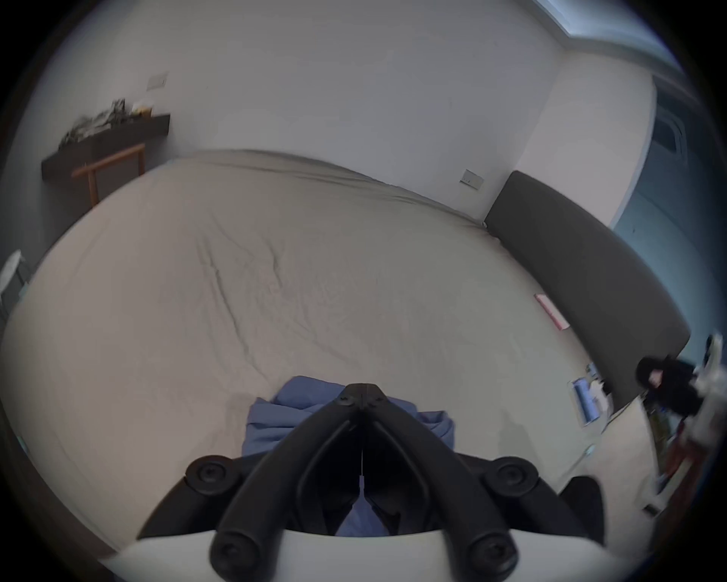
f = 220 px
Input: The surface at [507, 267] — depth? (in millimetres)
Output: It's roughly 888 mm from the lens.
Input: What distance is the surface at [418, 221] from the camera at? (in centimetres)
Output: It's about 85 cm away.
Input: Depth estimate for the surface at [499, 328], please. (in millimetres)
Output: Roughly 483 mm.
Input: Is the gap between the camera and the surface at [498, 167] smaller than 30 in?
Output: no
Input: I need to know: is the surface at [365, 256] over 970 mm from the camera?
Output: no
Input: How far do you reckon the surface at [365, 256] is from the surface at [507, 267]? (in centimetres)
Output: Best guess: 79 cm.
